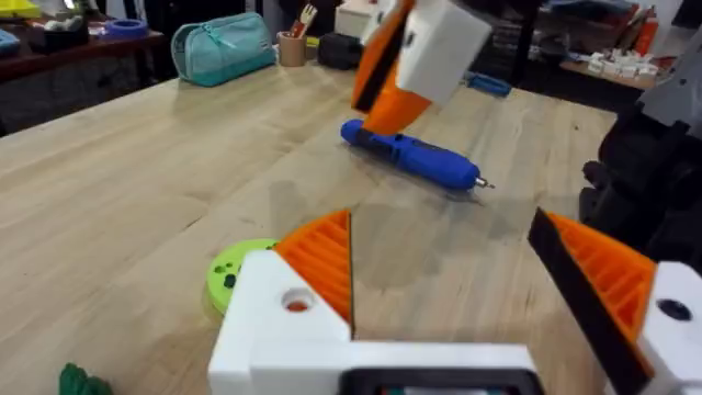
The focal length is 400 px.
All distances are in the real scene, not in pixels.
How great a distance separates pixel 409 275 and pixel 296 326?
0.994 ft

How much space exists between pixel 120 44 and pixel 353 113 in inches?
41.54

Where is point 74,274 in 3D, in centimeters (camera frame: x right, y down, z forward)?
(-24.0, 6.4, 35.0)

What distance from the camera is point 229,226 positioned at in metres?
0.423

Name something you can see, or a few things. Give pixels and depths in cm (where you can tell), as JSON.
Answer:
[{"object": "tiny dark-green vegetable", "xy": [82, 381]}, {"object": "blue screwdriver", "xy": [411, 159], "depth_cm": 52.7}]

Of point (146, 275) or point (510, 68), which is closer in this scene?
point (146, 275)

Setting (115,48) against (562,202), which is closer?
(562,202)

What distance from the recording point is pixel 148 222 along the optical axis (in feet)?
1.361

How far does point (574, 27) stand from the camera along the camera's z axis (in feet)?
6.019

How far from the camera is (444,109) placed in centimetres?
76.2

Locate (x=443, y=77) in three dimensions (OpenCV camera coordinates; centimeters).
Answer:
(5.6, -7.3, 23.4)

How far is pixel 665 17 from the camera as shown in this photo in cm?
185.4

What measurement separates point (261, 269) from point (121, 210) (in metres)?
0.375

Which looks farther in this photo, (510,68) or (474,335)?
(510,68)

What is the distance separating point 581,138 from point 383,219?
0.470 m

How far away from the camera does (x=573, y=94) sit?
169.0cm

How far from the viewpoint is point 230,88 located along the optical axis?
73.6 cm

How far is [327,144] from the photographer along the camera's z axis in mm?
595
